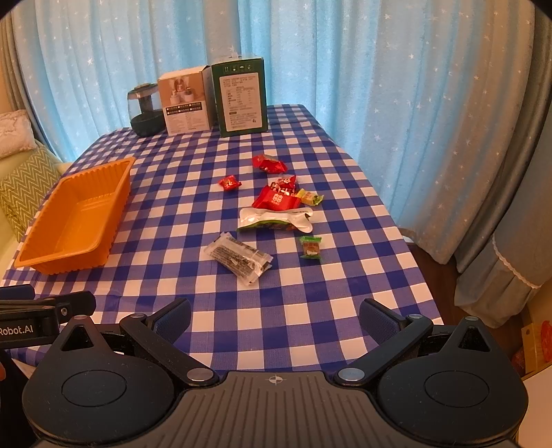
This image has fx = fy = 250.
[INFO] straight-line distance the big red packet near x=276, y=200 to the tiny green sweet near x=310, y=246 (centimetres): 10
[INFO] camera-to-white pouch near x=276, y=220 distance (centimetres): 38
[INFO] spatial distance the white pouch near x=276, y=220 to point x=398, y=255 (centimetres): 19
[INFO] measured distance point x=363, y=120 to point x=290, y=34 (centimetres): 42
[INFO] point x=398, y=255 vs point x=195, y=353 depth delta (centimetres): 8
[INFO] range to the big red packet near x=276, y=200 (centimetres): 41
